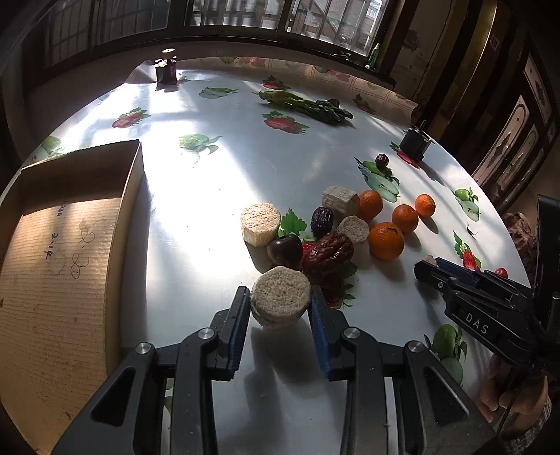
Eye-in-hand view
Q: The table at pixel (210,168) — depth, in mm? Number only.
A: 211
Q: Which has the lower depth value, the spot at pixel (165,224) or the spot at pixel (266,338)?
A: spot at pixel (266,338)
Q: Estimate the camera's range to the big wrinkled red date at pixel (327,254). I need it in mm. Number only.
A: 148
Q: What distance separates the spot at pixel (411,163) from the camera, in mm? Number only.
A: 355
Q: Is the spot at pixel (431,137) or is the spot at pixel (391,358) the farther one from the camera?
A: spot at pixel (431,137)
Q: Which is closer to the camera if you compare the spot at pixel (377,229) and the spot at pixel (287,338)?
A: spot at pixel (287,338)
